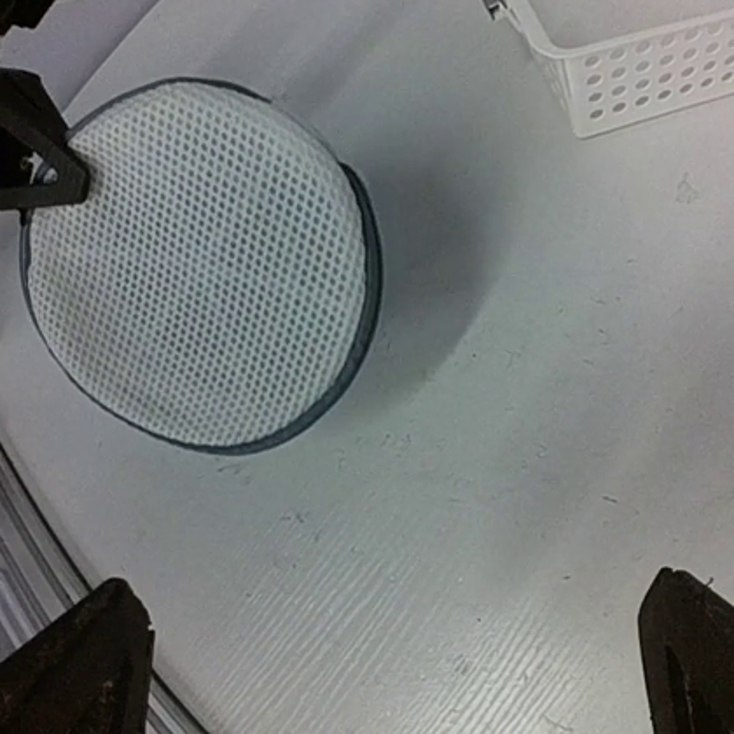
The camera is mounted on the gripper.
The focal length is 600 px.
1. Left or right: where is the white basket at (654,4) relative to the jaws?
Right, I think.
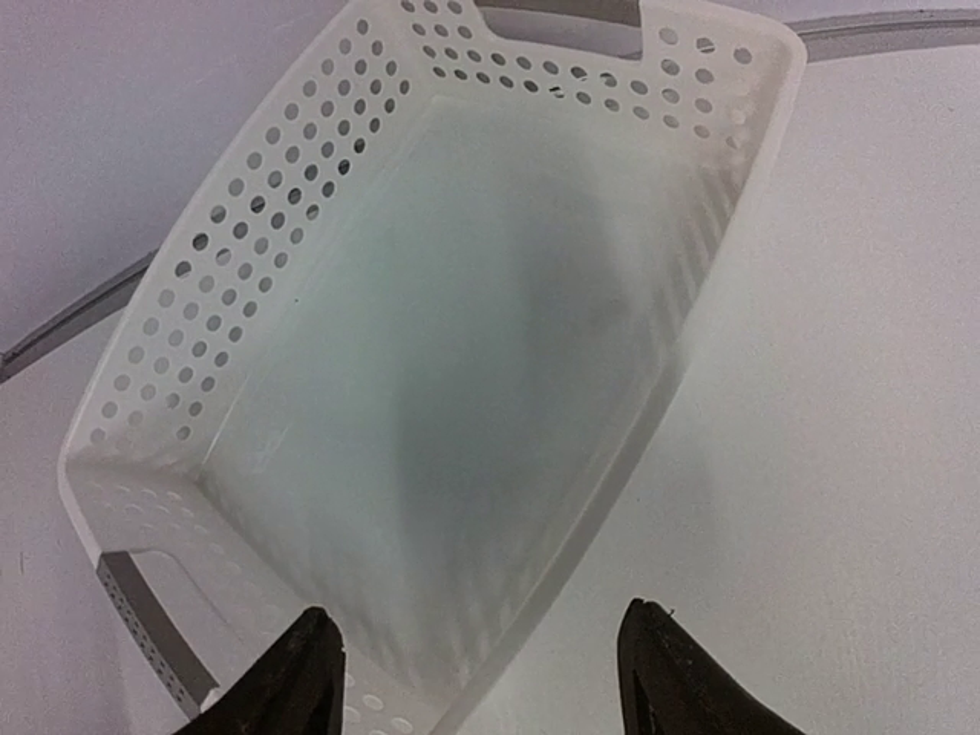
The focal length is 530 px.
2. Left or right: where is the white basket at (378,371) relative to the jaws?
Left, I think.
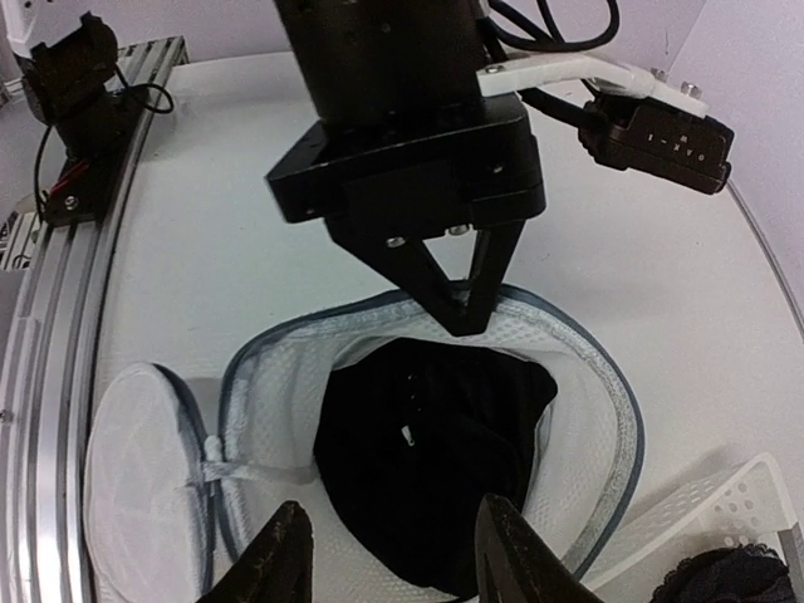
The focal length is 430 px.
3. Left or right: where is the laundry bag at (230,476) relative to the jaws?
Left, I think.
